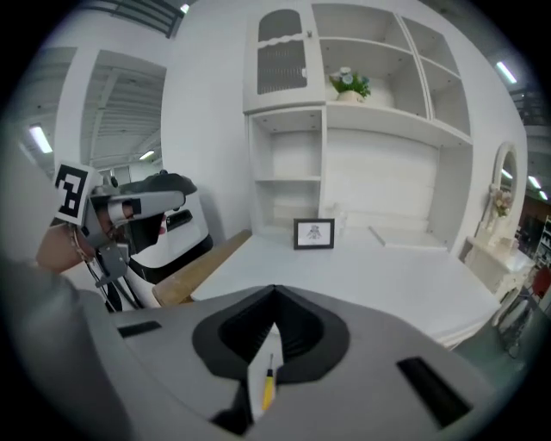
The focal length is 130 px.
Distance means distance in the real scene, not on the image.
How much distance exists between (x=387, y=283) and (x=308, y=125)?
655 mm

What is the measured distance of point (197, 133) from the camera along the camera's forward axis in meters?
0.746

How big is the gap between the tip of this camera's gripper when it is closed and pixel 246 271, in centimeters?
28.7

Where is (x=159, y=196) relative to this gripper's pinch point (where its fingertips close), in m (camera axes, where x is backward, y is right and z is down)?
(-0.026, -0.144, -0.084)

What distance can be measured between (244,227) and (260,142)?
571 millimetres

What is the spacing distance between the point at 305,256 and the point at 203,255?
1.532 feet

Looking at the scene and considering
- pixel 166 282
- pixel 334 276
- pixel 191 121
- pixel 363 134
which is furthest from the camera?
pixel 191 121

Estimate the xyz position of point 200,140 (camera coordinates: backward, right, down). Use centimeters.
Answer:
(-76.2, -54.6, -57.5)

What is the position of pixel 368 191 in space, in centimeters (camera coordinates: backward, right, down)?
(-58.1, 47.4, -15.2)

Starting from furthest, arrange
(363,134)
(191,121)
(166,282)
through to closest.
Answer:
1. (191,121)
2. (363,134)
3. (166,282)

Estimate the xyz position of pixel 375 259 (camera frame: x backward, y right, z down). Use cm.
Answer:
(-38.0, 35.0, 13.7)

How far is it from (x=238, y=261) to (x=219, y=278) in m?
0.089

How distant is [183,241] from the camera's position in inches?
23.65

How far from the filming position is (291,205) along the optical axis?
0.727 m

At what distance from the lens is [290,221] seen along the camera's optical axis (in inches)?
27.53

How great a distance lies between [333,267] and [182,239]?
2.335 feet

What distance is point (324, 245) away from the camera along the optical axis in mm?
459

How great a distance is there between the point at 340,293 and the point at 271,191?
0.560 metres

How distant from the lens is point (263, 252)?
1.492ft

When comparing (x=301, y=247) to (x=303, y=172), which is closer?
(x=301, y=247)

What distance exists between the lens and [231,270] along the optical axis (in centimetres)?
36.5

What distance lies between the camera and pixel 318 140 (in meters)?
0.569

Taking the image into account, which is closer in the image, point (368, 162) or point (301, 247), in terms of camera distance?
point (301, 247)

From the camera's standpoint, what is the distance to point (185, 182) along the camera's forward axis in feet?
2.002

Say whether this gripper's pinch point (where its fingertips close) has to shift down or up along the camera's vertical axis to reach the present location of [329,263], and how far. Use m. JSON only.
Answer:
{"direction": "down", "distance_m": 0.085}

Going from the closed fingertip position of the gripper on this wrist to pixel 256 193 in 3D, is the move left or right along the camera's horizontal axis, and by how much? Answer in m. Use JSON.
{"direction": "left", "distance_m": 0.076}
